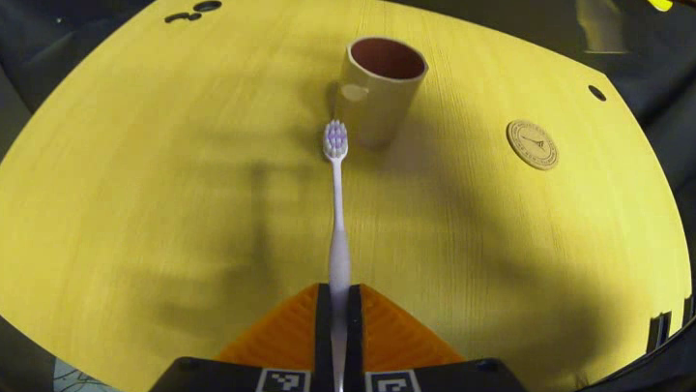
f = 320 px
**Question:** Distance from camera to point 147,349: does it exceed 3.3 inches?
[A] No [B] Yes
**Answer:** B

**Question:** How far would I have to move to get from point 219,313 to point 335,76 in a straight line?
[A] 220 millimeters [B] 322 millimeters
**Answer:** B

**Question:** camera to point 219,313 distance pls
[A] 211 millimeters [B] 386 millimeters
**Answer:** A

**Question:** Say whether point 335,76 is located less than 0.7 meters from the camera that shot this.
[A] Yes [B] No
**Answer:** A

